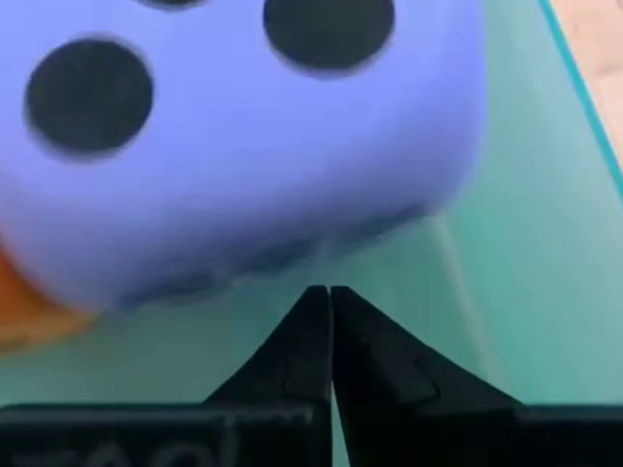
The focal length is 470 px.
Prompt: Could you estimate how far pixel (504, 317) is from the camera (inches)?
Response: 4.8 inches

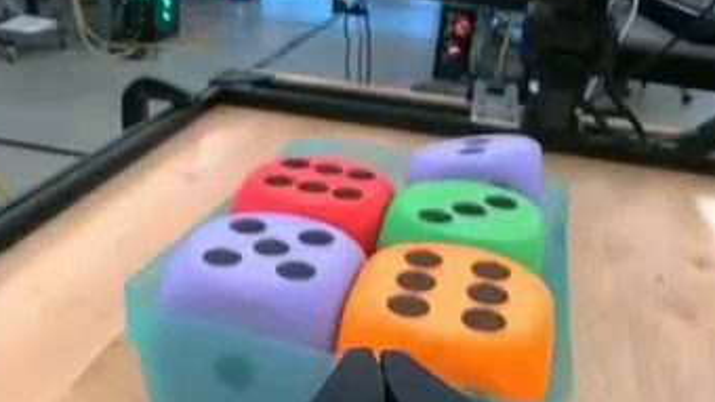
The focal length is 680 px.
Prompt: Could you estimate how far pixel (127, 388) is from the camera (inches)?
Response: 12.8 inches

